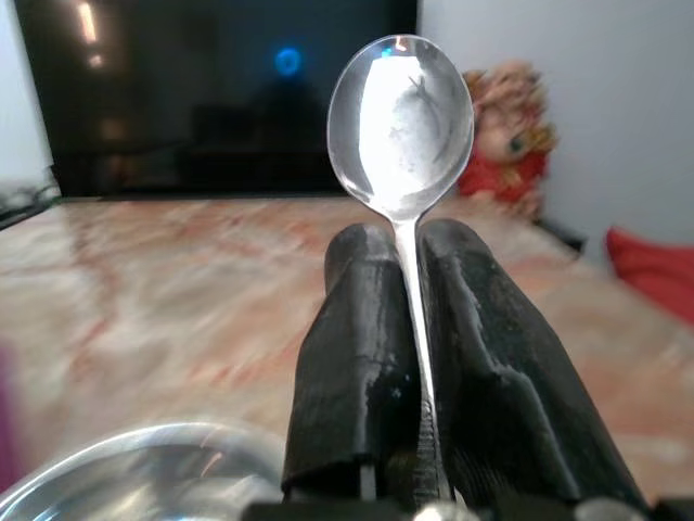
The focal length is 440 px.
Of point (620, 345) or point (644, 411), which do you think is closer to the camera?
point (644, 411)

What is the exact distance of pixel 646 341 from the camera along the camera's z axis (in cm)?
44.4

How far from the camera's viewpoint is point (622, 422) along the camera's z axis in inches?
12.86

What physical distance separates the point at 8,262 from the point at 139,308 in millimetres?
271

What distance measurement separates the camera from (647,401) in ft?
1.151

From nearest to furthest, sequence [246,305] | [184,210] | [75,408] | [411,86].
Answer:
[411,86] < [75,408] < [246,305] < [184,210]

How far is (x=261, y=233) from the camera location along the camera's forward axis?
0.750 meters

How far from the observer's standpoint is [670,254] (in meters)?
0.844

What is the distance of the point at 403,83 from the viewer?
0.388ft

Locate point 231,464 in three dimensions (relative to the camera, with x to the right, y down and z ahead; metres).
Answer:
(-0.060, 0.111, 0.229)

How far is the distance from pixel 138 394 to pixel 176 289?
0.664 ft

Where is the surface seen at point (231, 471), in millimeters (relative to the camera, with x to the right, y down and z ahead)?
(-59, 114, 227)

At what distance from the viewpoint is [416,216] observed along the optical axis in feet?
0.369

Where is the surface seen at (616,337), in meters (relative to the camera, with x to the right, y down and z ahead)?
(0.285, 0.087, 0.449)

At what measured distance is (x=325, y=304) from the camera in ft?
0.241

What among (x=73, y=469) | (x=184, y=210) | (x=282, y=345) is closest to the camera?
(x=73, y=469)

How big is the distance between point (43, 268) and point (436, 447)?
65.3cm

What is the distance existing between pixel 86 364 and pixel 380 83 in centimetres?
37.4

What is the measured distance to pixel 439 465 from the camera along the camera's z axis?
74 mm

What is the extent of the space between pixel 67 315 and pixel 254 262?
9.28 inches

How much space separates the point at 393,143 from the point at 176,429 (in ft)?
0.660

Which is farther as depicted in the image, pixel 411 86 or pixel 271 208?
pixel 271 208

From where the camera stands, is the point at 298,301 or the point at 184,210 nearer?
the point at 298,301
